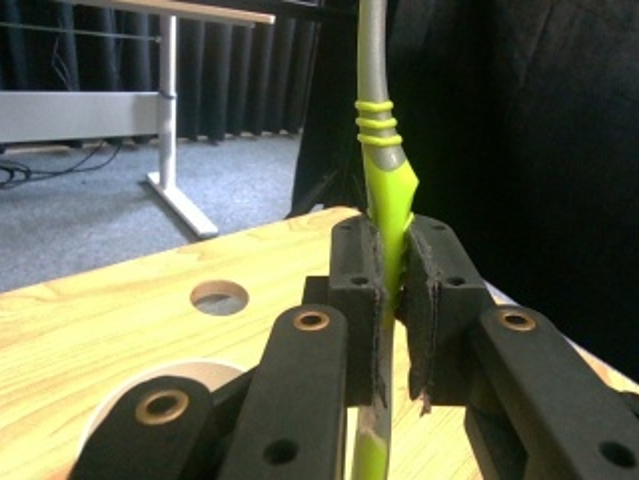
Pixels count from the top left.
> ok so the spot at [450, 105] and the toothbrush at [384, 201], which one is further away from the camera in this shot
spot at [450, 105]
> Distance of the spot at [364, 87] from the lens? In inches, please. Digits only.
4
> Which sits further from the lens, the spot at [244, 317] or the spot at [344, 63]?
spot at [344, 63]
